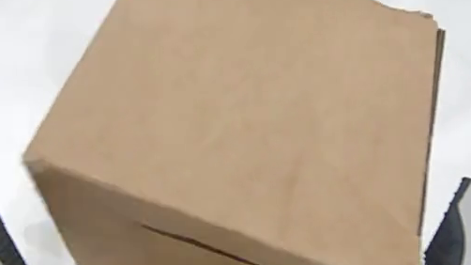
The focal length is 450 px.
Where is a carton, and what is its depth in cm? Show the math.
Location: (244, 126)
Endpoints: (71, 72), (423, 205)
Size in the image = sqrt((423 - 71)^2 + (205 - 72)^2) = 376 px
True size ≈ 7.8 cm
Depth = focal length * true size / size in the image = 450 * 7.8 / 376 = 9.3 cm
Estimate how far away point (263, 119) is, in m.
0.09
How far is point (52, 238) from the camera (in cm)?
15.4
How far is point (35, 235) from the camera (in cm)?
15.4
